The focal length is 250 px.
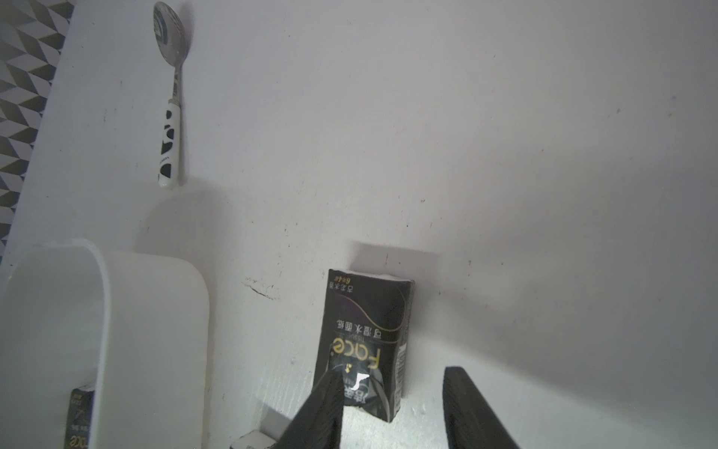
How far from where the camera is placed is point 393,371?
0.119m

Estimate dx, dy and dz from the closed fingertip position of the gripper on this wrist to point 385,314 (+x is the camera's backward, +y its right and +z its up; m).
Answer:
(-0.025, 0.003, 0.014)

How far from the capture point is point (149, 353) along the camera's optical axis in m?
0.145

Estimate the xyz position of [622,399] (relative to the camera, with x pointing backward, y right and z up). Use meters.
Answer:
(-0.105, 0.106, -0.066)

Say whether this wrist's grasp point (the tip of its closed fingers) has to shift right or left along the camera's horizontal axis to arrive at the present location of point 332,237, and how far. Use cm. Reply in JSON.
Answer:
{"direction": "left", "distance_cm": 2.9}

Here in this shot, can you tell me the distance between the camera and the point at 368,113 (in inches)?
6.57

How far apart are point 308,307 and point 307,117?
12.7cm

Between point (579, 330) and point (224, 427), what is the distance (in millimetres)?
226

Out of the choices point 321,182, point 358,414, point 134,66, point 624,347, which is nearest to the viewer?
point 624,347

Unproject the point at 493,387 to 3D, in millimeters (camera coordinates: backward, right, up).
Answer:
(-123, 61, -71)

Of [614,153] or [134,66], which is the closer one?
[614,153]

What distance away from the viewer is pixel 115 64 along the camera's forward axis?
0.308 meters

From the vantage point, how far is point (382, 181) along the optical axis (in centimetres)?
15.7

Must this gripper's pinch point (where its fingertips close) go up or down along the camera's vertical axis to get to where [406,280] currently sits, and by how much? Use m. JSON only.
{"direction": "up", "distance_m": 0.027}

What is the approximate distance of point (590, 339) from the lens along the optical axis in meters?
0.112

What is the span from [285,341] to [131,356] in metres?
0.081

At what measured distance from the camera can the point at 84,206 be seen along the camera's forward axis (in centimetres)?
29.5

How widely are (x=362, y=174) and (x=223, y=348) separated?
0.158 metres

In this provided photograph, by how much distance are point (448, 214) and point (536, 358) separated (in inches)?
3.01

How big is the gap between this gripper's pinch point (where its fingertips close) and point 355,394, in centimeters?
3.3

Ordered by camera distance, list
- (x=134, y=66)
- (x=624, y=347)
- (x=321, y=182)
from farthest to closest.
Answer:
(x=134, y=66)
(x=321, y=182)
(x=624, y=347)

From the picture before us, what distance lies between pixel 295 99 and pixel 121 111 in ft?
0.820

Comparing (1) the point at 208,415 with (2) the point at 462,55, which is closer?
(2) the point at 462,55

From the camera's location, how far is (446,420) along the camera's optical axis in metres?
0.088

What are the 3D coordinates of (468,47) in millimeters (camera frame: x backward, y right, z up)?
(-147, 58, 101)

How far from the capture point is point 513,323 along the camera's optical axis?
0.123m
